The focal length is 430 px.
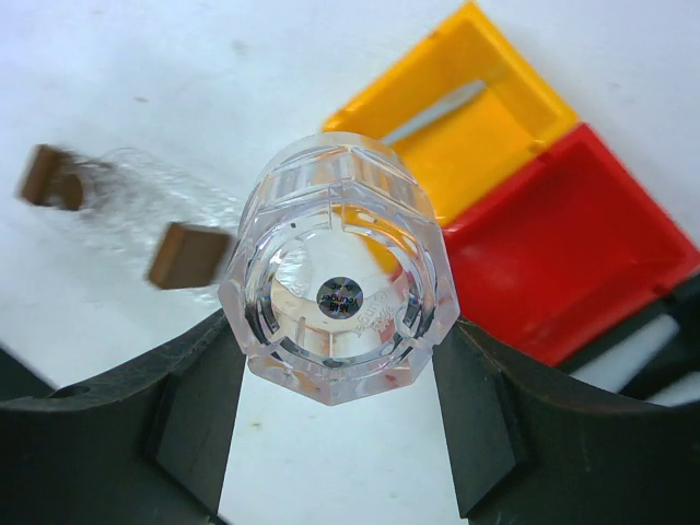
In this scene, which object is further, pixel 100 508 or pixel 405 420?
pixel 405 420

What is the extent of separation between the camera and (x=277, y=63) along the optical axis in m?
0.434

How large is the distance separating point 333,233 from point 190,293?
382 millimetres

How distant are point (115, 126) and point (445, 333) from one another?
0.500 m

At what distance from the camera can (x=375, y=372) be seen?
12.5 centimetres

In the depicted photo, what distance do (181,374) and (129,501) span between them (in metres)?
0.023

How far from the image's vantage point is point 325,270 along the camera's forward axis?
0.394 ft

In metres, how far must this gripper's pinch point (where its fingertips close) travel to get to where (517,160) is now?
0.216

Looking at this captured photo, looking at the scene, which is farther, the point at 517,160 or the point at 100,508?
the point at 517,160

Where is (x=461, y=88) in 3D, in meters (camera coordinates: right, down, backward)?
(0.099, -0.151, -0.375)

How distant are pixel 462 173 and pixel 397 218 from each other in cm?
29.7

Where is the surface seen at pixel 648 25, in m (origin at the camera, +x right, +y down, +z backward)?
(0.245, -0.192, -0.348)

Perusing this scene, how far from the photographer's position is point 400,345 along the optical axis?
12.3 centimetres

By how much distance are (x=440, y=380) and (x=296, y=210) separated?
0.232ft

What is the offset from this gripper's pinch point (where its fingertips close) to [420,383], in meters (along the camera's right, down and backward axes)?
(0.069, 0.093, -0.244)

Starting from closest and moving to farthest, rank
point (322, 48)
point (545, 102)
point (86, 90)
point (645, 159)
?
point (545, 102), point (645, 159), point (322, 48), point (86, 90)

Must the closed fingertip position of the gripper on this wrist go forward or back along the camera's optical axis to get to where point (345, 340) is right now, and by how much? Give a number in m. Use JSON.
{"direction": "back", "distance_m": 0.022}

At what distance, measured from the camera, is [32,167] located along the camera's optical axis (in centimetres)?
41.1

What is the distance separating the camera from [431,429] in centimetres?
39.0

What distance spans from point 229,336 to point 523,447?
80 mm

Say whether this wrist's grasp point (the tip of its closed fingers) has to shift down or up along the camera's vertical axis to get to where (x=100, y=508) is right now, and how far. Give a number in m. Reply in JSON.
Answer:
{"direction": "down", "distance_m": 0.018}

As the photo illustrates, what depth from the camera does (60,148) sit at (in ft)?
1.664

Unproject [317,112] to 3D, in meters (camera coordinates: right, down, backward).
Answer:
(-0.029, -0.146, -0.422)

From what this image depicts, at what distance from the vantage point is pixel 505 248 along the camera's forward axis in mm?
371

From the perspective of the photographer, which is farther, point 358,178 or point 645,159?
point 645,159

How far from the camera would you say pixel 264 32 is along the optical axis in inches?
17.27

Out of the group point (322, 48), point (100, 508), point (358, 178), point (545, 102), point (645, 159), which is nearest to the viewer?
point (100, 508)
